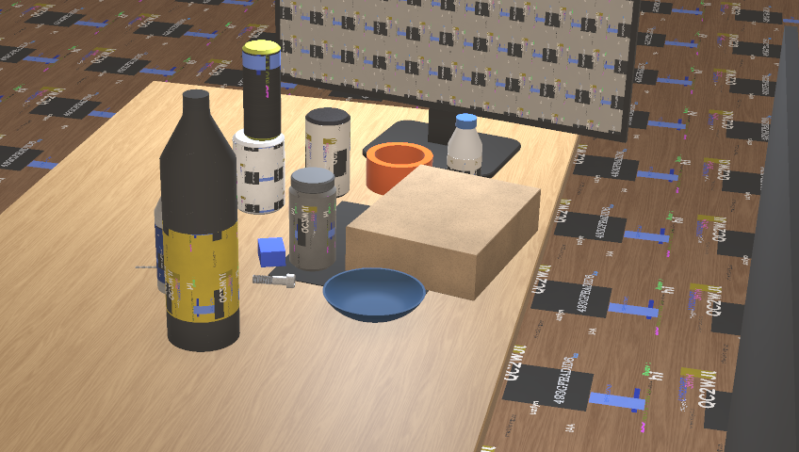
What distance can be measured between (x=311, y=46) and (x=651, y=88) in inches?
98.32

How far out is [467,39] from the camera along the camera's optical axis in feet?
7.433

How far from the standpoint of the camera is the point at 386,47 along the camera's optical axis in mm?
2328

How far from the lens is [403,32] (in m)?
2.306

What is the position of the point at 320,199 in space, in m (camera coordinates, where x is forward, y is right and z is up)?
(1.920, -0.102, 0.035)

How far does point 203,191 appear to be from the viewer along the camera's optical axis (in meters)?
1.684

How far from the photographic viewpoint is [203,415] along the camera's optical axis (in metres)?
1.645

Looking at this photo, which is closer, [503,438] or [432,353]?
[432,353]

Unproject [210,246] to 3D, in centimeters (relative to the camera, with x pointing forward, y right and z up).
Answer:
(171.5, -21.8, -2.3)

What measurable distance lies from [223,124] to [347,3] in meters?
0.301

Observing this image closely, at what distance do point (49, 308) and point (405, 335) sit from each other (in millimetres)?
449

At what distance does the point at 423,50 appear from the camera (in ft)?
7.558

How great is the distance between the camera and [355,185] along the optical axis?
7.324ft

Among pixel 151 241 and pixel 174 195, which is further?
pixel 151 241

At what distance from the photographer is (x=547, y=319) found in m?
3.287

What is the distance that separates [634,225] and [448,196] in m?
1.789

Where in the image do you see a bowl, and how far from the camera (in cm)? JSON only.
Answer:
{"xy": [374, 294], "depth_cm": 190.5}

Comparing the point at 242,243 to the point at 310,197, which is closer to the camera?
the point at 310,197
